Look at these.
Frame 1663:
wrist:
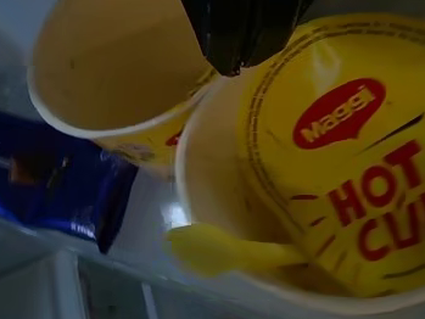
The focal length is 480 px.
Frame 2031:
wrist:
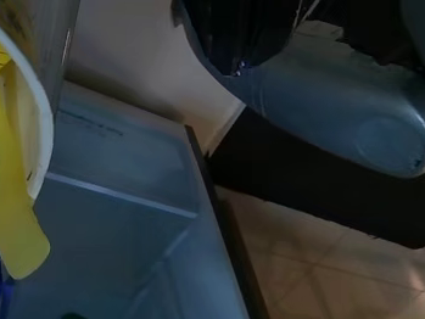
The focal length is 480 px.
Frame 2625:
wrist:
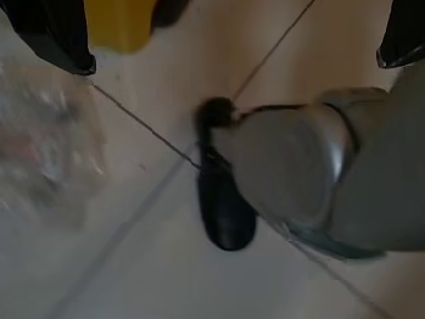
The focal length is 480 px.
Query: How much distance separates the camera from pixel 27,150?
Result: ~20.4 in
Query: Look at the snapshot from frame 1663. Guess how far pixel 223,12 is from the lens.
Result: ~3.2 in
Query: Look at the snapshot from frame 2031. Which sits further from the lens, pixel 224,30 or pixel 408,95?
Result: pixel 408,95
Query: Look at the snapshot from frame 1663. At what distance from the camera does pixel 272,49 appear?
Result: ~3.6 in
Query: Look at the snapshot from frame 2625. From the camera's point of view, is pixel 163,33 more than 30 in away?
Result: no
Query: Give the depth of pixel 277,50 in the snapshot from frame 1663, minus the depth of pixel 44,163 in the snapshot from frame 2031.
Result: -1.8 in
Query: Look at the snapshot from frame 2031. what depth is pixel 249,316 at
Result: ~28.3 in
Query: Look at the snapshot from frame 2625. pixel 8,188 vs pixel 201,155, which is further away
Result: pixel 201,155
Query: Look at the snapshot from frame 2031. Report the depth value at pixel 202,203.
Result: ~33.8 in
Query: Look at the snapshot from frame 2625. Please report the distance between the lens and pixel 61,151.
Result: ~21.2 in
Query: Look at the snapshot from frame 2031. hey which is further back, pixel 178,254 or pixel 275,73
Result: pixel 178,254
